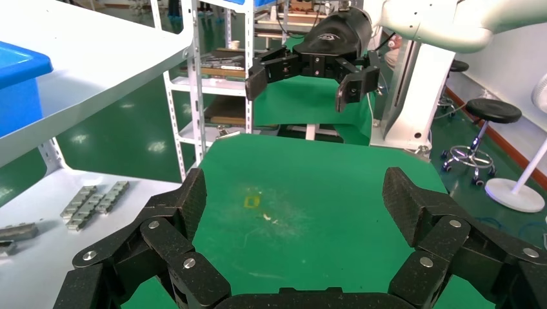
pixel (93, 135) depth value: 240 centimeters
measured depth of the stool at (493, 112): 196 centimeters
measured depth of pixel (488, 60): 286 centimeters
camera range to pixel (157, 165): 211 centimeters
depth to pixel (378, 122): 211 centimeters
